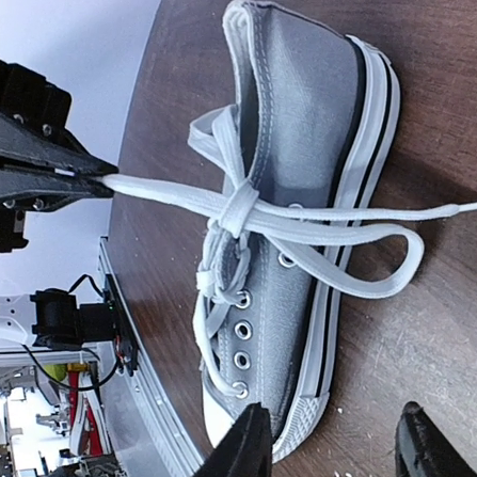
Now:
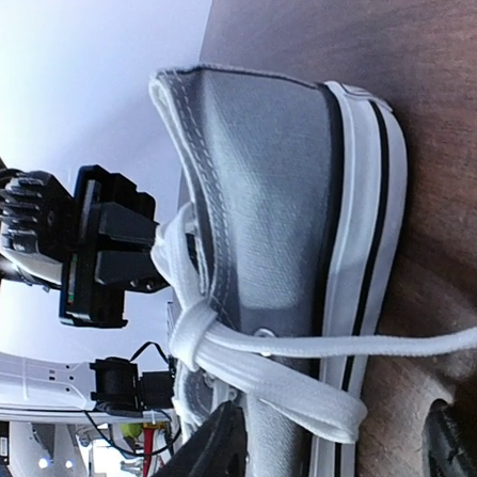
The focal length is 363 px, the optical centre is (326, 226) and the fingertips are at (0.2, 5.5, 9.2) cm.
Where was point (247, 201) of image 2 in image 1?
[298, 107]
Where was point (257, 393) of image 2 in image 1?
[290, 245]
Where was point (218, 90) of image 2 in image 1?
[284, 25]
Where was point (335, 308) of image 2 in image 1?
[343, 195]
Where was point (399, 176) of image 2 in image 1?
[395, 108]
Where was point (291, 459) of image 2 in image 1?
[299, 322]
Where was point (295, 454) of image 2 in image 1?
[302, 315]
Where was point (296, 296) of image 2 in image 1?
[324, 179]
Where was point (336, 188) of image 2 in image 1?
[359, 108]
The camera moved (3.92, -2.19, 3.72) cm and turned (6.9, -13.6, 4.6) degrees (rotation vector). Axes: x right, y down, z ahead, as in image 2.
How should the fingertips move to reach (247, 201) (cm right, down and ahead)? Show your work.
Match in image 1: (298, 107)
Lens distortion: small
Corrected for the turn = (298, 107) rotated by (-6.9, 13.6, -4.6) degrees = (377, 152)
Shift in x = 377 − 247 = 130 px
Pixels from centre = 377 − 326 = 51 px
Depth = (focal length × move right − pixels from centre × move ahead) / shift = (363 × 3.92 − 51 × 3.72) / 130 = (1422.96 − 189.72) / 130 = 1233.24 / 130 = 9.5 cm
Right of the camera = (x − centre x) × depth / focal length = (247 − 326) × 9.5 / 363 = -2.1 cm
Down from the camera = (y − centre y) × depth / focal length = (201 − 226) × 9.5 / 363 = -0.7 cm
From the fingertips = (right, down, depth) − fingertips = (-2.1, -0.7, 9.5) − (0.2, 5.5, 9.2) = (-2.3, -6.2, 0.3) cm
Is that point where the fingertips would close? no
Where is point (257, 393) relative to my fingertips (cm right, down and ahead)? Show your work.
Match in image 1: (290, 245)
Lens distortion: noticeable, but triangulation still works here
Corrected for the turn = (290, 245) rotated by (-6.9, 13.6, -4.6) degrees = (380, 289)
Shift in x = 380 − 257 = 123 px
Pixels from centre = 380 − 326 = 54 px
Depth = (focal length × move right − pixels from centre × move ahead) / shift = (363 × 3.92 − 54 × 3.72) / 123 = (1422.96 − 200.88) / 123 = 1222.08 / 123 = 9.9 cm
Right of the camera ≈ -2.1 cm
Down from the camera ≈ 5.0 cm
From the fingertips = (right, down, depth) − fingertips = (-2.1, 5.0, 9.9) − (0.2, 5.5, 9.2) = (-2.3, -0.5, 0.7) cm
Is that point where the fingertips would close? maybe
